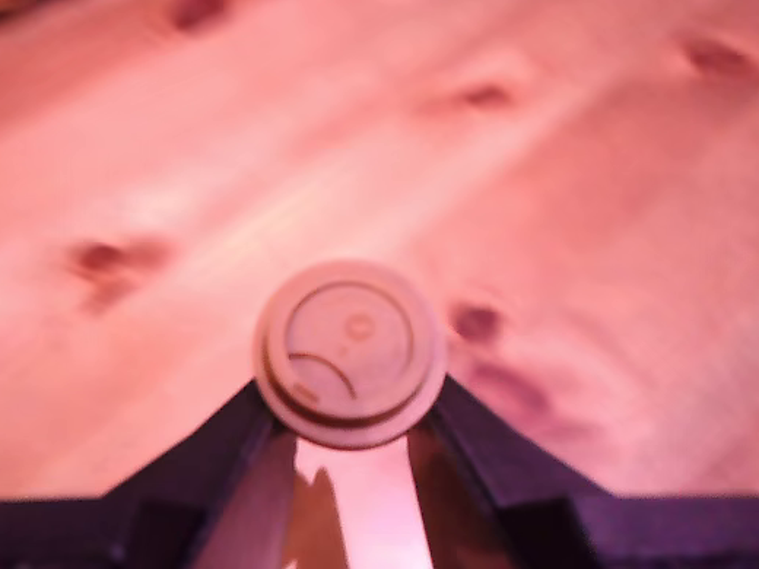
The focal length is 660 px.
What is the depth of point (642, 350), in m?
0.213
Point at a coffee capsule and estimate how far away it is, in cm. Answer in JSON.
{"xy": [351, 350], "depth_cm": 9.8}
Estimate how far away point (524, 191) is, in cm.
25.0
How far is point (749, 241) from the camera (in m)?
0.238
